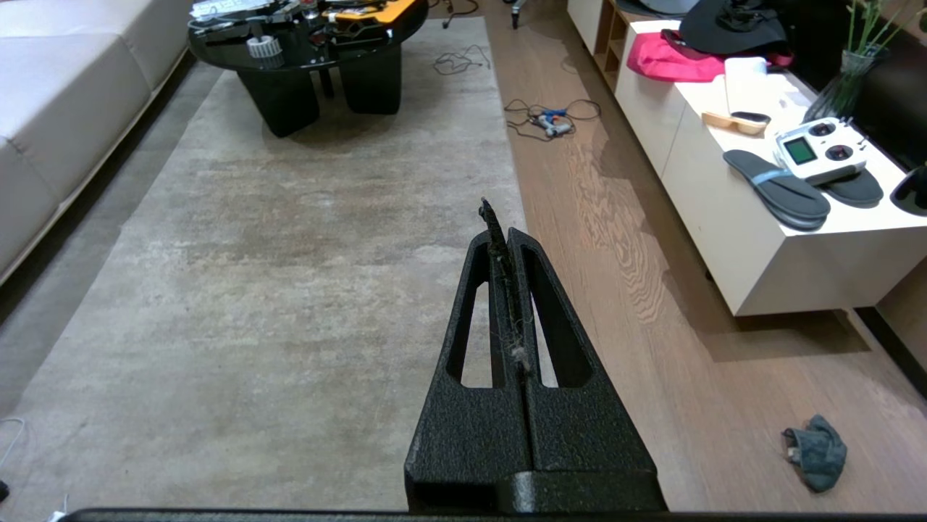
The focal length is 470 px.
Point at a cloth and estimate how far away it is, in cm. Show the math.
Location: (816, 452)
Opposite edges: (794, 468), (839, 436)
Apparent size = sqrt((839 - 794)**2 + (468 - 436)**2) = 55 px
Actual size ~ 12.4 cm
Distance from the camera = focal length * actual size / apparent size = 470 * 12.4 / 55 = 106.0 cm
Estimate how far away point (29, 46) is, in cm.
177.6
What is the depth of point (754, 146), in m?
1.19
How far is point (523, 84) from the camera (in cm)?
227.0
